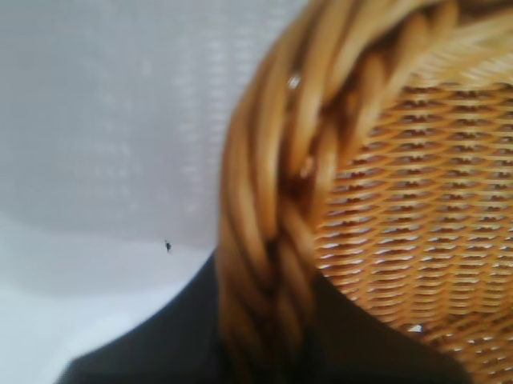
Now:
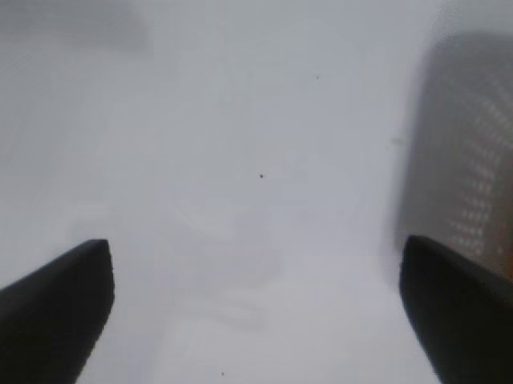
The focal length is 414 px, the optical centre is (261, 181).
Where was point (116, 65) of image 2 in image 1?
out of view
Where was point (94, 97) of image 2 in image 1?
out of view
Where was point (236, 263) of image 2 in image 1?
out of view
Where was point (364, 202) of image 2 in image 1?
out of view
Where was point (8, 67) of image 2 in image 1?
out of view
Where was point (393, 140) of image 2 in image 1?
out of view
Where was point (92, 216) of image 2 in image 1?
out of view
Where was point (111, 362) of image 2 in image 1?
out of view
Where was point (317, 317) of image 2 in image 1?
out of view
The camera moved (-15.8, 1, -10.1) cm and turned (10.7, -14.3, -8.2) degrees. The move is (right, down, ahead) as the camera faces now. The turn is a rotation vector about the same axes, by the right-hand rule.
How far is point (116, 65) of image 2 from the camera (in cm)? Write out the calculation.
Same point in image 1: out of view, so can't triangulate
Estimated depth: about 28.6 cm
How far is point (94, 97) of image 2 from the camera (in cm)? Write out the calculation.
Same point in image 1: out of view, so can't triangulate
Estimated depth: about 29.2 cm
